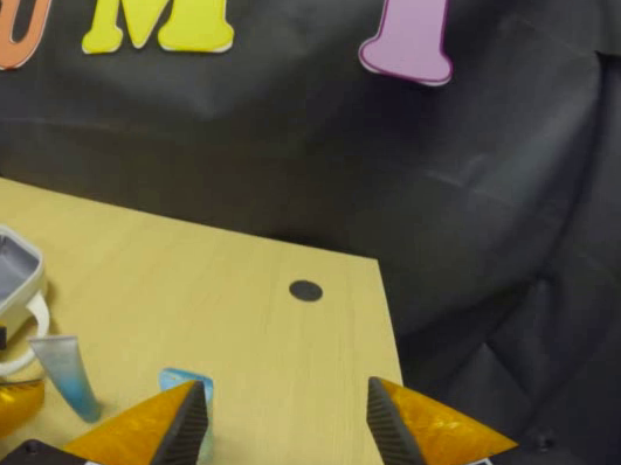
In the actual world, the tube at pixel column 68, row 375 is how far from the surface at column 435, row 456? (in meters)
0.302m
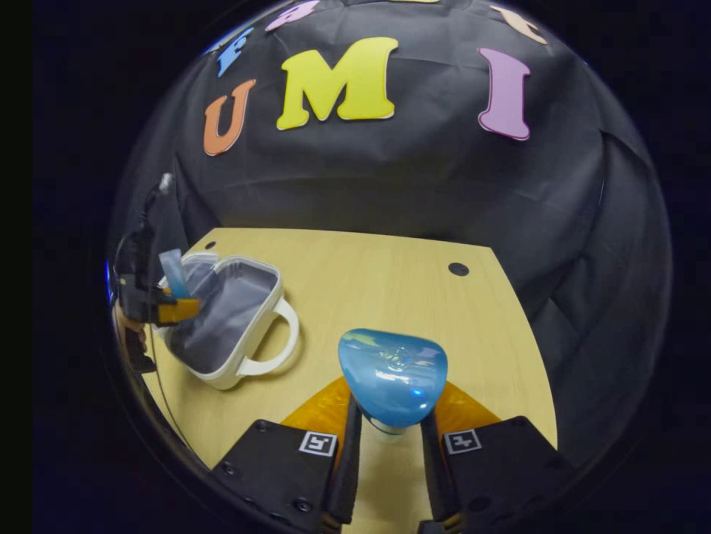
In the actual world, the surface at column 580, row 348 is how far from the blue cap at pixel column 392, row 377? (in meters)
1.010m
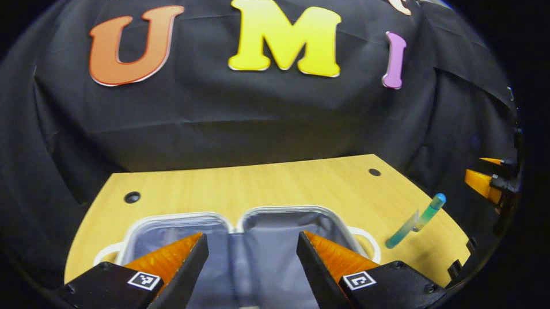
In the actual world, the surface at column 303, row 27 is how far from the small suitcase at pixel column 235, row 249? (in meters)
0.617m
